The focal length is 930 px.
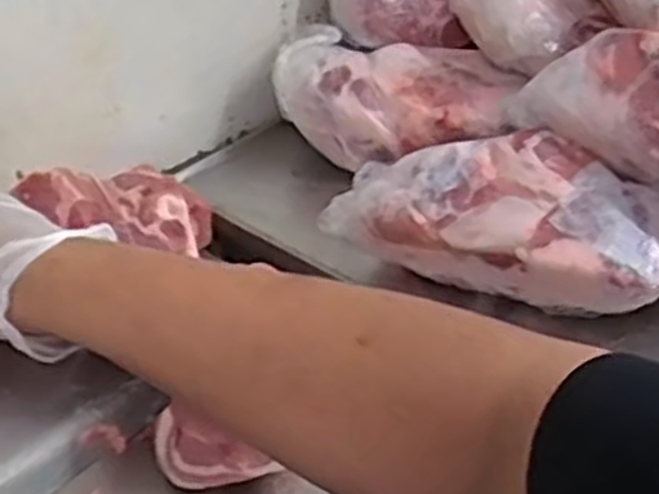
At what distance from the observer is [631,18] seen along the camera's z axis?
1088 mm

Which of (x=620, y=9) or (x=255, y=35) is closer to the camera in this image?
(x=620, y=9)

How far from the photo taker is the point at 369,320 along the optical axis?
42.2 cm

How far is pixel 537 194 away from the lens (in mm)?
1010

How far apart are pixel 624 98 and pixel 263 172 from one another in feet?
1.73

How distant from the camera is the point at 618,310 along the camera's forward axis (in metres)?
1.00

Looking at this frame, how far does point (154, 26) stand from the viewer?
1.18 m

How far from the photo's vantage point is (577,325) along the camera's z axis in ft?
3.41

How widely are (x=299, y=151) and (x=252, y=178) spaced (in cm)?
8.0

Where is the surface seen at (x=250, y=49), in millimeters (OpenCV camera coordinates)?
(-108, -272, 1301)

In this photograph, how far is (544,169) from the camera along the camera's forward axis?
1.02 metres

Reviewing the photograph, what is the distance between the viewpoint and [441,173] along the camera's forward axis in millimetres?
1051

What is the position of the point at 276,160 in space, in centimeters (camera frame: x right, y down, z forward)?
(-7.4, -12.2, 133.0)

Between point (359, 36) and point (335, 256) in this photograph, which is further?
point (359, 36)

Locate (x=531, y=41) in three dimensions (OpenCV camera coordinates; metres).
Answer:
(0.249, -0.253, 1.129)

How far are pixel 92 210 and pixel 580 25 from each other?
2.169 ft

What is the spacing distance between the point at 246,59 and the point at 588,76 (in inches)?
19.44

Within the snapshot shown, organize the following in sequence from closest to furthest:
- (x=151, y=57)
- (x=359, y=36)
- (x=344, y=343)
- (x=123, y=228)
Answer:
1. (x=344, y=343)
2. (x=123, y=228)
3. (x=151, y=57)
4. (x=359, y=36)

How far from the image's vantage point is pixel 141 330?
1.425ft

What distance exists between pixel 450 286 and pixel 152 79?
18.13 inches

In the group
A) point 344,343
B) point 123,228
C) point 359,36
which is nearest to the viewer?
point 344,343

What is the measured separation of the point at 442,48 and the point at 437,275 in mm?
367

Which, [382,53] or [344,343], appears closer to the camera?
[344,343]
